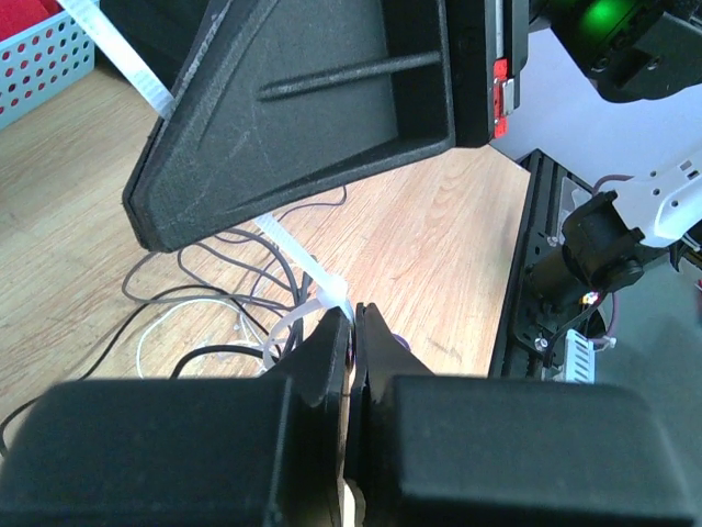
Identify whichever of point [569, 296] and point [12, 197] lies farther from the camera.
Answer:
point [569, 296]
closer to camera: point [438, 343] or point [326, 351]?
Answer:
The closer one is point [326, 351].
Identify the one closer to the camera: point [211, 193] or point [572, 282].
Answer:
The nearer one is point [211, 193].
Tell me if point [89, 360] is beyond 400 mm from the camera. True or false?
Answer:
False
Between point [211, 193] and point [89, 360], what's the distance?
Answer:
Straight line: 278 mm.
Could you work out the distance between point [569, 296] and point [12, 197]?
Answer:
That's roughly 554 mm.
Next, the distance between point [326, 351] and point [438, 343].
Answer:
358 mm
